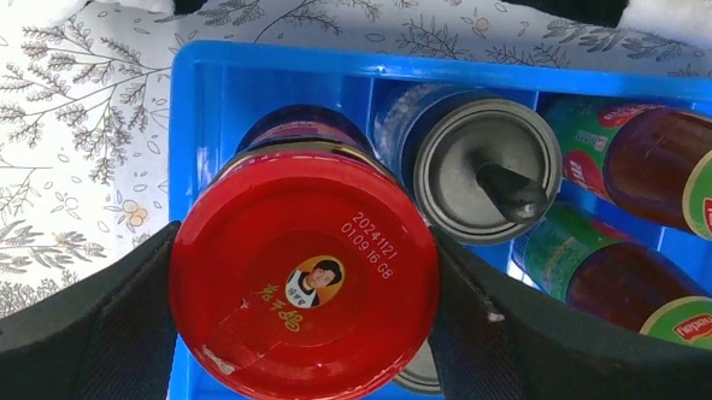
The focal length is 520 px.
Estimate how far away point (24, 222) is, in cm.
32.8
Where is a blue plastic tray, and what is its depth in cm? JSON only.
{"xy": [236, 82], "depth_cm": 30.7}
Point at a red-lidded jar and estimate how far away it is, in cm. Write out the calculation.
Position in the image: (304, 284)
Opposite edges: (225, 383), (386, 171)
Size in pixels = √((386 − 225)² + (383 − 171)²) = 266 px
True size ≈ 6.7 cm
Distance = focal length × true size / size in pixels = 520 × 6.7 / 266 = 13.1 cm
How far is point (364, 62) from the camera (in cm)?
22.8
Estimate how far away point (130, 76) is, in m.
0.31
